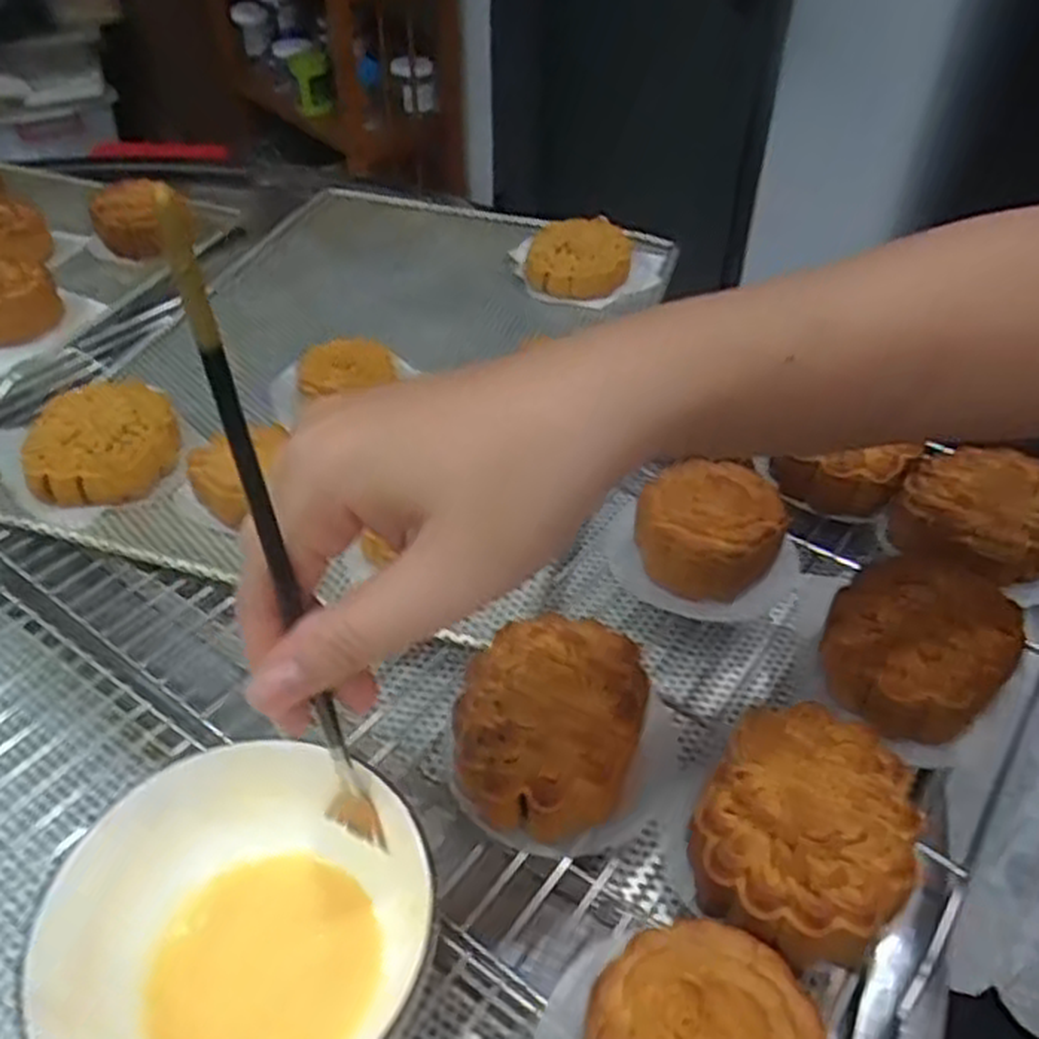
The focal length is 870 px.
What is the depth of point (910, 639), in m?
0.351
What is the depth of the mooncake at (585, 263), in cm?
65.3
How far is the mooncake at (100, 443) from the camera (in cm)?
47.8
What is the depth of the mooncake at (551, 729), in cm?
34.6
